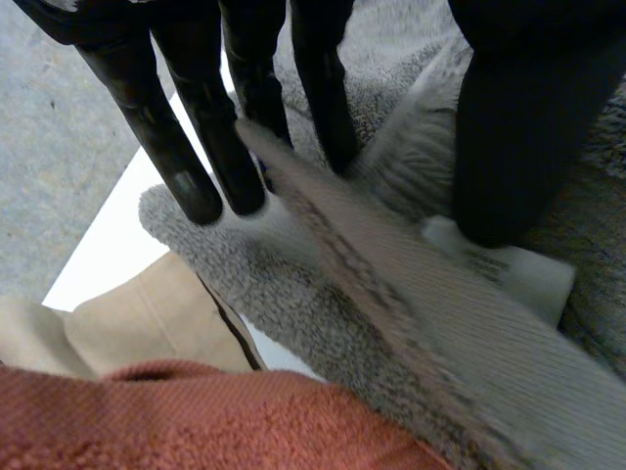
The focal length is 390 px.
Query: what depth is the spot at pixel (5, 347) at
Result: Roughly 8.7 inches.
Query: What's the distance to the spot at pixel (177, 297) from the camera position?
Result: Somewhere near 7.9 inches.
Query: Order the spot at pixel (131, 316) and the spot at pixel (107, 258) by distance to the camera: which is closest?
Result: The spot at pixel (131, 316) is closest.
Query: Depth reading at the spot at pixel (1, 261)?
Result: Roughly 17.5 inches.
Query: Work out how far the spot at pixel (43, 244) is from the camera's viewpoint.
Result: The spot at pixel (43, 244) sits about 18.2 inches away.
